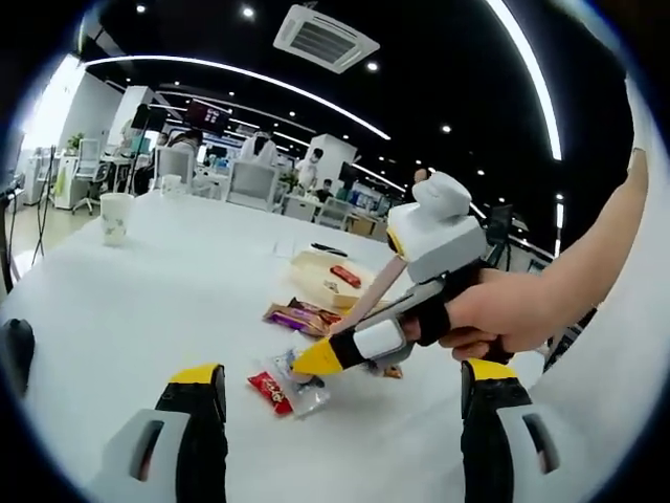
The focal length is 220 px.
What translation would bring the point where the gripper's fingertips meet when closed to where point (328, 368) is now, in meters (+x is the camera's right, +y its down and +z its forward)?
(-0.006, 0.032, 0.032)

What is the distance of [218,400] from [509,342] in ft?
0.656

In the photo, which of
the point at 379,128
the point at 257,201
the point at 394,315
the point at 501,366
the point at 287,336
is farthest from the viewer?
the point at 379,128

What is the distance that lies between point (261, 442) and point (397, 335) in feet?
0.424

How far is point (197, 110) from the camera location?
1.691 meters

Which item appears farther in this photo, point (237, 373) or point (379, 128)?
point (379, 128)

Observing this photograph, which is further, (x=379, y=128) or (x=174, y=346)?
(x=379, y=128)

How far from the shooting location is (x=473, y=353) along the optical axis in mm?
148

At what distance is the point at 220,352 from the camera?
0.602 ft

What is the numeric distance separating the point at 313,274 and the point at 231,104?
5616 millimetres

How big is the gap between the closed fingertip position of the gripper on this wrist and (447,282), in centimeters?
8.7

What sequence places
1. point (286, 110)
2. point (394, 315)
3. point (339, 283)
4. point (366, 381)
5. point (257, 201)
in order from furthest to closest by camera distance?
point (286, 110)
point (257, 201)
point (339, 283)
point (366, 381)
point (394, 315)

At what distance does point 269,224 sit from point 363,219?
3.892 metres

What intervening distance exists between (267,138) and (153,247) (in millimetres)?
2213

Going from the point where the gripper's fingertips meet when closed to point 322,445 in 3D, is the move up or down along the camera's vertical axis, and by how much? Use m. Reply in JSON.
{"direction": "down", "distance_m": 0.095}

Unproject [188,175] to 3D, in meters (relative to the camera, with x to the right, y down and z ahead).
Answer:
(-1.245, -0.704, 1.418)

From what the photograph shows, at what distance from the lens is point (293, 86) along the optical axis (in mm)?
2775

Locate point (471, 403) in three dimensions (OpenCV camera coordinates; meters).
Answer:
(0.055, 0.059, 0.066)

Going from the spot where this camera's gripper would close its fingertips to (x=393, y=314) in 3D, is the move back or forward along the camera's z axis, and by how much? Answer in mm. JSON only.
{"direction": "forward", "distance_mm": 19}

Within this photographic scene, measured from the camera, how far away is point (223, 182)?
214.8cm

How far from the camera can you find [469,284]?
0.146 m

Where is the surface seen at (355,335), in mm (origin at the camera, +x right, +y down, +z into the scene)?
(11, 51, 146)

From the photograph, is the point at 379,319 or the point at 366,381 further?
the point at 366,381

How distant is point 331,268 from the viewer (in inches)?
20.41

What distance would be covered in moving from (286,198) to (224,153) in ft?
12.475

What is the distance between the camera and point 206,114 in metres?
1.820

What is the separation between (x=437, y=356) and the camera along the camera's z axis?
0.314 m
